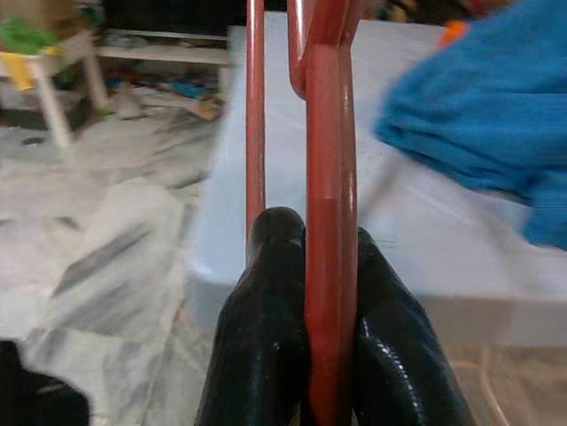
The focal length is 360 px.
> What is the direct line distance between pixel x=436, y=60 and pixel x=547, y=67 in inches? No need to be exact. Format: JSON
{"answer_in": 3}
> Which is the closer of the two, pixel x=450, y=135 or pixel x=58, y=353? Format: JSON
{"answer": "pixel x=450, y=135"}
> If I'm looking through this camera, how far away is pixel x=500, y=138 in inches? No need to be exact. Format: JSON
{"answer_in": 9}
> Does the camera see pixel x=436, y=60 at a greater distance than pixel x=547, y=67? Format: JSON
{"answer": true}
